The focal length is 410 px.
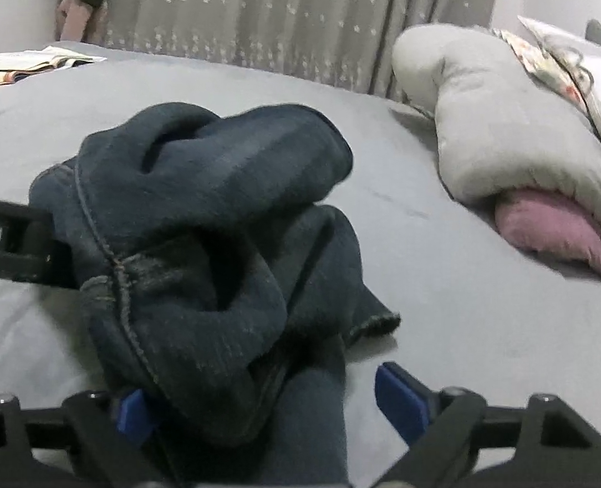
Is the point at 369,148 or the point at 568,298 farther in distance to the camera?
the point at 369,148

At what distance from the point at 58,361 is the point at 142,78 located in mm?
930

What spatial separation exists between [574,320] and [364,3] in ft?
7.31

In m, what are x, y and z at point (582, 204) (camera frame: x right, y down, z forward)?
(0.401, -0.063, 0.483)

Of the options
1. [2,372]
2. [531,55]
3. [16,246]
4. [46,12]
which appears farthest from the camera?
[46,12]

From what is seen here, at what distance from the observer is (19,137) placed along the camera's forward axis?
49.3cm

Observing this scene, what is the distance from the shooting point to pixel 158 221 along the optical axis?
143 mm

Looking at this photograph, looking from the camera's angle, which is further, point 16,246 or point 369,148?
point 369,148

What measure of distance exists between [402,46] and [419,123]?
0.781 feet

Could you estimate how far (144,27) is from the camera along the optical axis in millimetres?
2144

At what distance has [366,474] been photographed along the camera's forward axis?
0.19 metres

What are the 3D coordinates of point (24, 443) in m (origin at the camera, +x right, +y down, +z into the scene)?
(-0.052, 0.037, 0.058)

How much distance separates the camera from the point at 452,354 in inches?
11.58

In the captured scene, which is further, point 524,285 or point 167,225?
point 524,285

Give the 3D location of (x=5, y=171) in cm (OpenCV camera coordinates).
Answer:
(-34.5, -9.3, 39.1)

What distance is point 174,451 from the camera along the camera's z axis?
0.480 ft

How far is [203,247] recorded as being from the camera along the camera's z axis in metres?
0.15

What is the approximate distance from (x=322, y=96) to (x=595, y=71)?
29.71 inches

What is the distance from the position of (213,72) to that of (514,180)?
939 mm

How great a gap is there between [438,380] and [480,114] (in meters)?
0.49

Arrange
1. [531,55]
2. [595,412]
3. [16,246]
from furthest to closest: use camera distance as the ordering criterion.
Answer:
[531,55], [595,412], [16,246]

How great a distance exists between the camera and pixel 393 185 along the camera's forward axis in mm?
599

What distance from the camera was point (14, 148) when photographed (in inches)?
17.76
